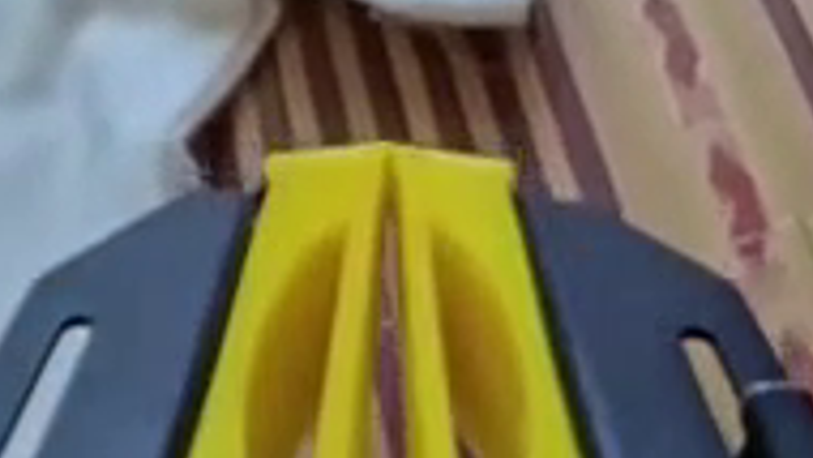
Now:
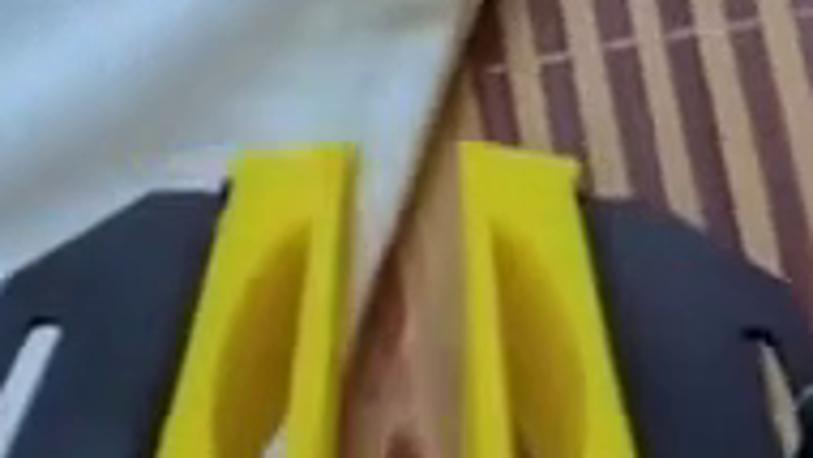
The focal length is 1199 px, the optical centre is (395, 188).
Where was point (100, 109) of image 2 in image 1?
out of view
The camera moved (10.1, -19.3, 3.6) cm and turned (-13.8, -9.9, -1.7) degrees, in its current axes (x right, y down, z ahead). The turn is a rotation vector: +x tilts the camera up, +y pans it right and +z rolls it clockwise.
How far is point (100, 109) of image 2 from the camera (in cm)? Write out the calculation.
Same point in image 1: out of view, so can't triangulate
Depth by eye ≈ 24.1 cm
